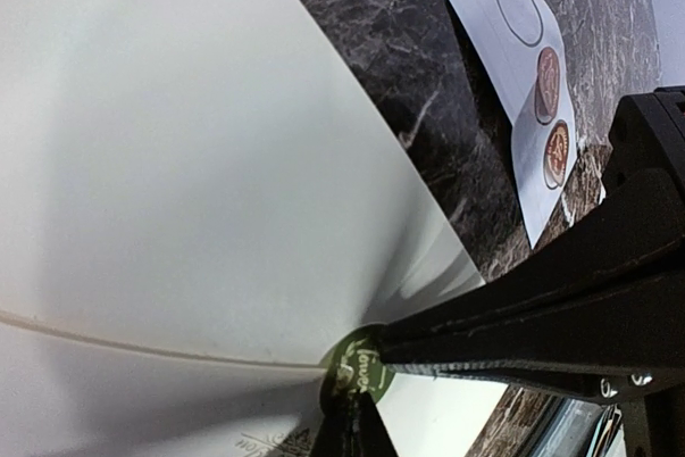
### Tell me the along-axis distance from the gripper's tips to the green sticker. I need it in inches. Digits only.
0.3

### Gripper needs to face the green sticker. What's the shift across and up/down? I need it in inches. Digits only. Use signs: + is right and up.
[0.0, 0.3]

